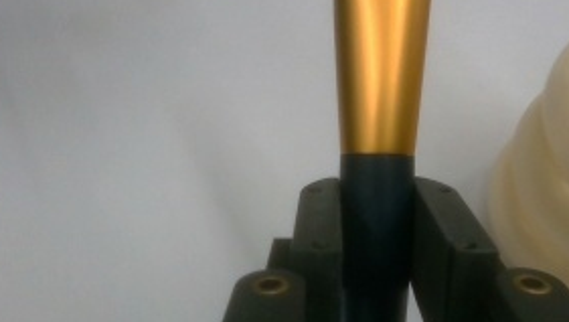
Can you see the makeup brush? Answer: yes
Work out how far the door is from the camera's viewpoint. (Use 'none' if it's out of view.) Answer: none
